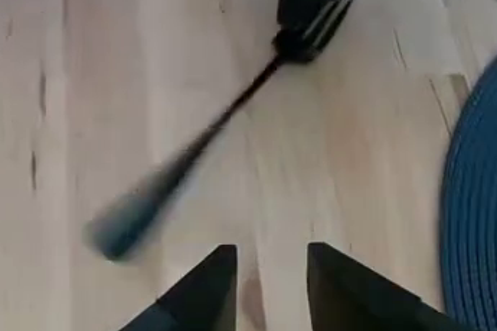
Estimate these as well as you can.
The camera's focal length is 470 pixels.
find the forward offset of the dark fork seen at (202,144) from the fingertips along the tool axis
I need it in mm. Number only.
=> 131
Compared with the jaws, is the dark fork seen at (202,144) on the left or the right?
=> left
